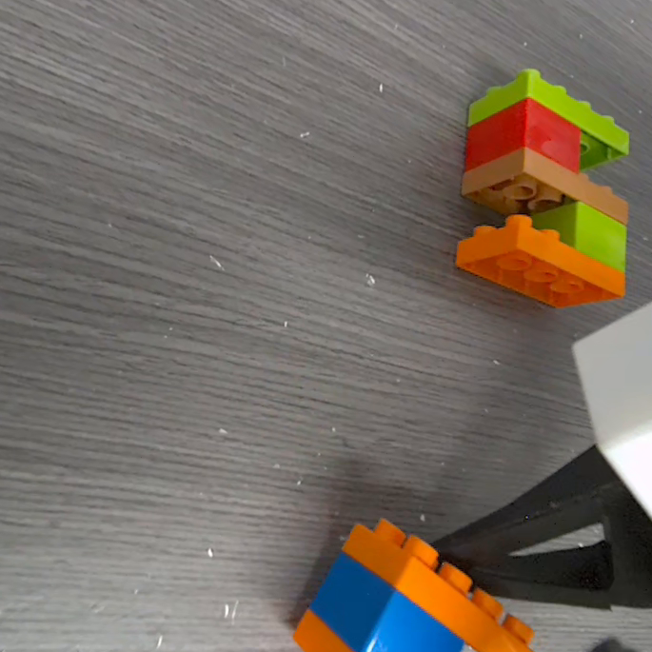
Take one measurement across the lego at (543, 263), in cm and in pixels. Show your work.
True size ≈ 6.4 cm
Edge pixels: (474, 234), (622, 296)
Apparent size = √((622 − 474)² + (296 − 234)²) = 160 px
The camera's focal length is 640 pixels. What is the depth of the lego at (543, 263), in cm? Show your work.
Distance from the camera = focal length × true size / apparent size = 640 × 6.4 / 160 = 25.6 cm
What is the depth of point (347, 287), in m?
0.227
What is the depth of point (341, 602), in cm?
18.6
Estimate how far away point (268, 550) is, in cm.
20.0
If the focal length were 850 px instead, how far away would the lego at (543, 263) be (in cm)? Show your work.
Distance from the camera = focal length × true size / apparent size = 850 × 6.4 / 160 = 34.0 cm
